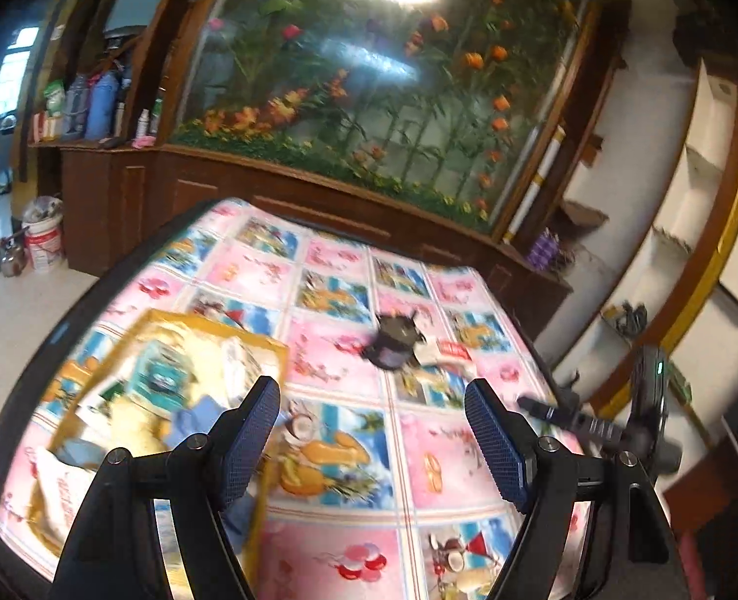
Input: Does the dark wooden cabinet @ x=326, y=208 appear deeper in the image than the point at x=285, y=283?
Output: Yes
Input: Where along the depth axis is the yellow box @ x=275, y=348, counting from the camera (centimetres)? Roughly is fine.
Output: Roughly 31 centimetres
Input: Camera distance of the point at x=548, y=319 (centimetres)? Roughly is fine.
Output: Roughly 162 centimetres
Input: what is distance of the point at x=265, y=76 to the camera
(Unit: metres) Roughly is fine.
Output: Roughly 0.98 metres
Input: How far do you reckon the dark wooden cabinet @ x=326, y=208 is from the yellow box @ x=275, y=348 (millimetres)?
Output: Roughly 1091 millimetres
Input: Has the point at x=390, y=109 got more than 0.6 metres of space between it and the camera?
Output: Yes
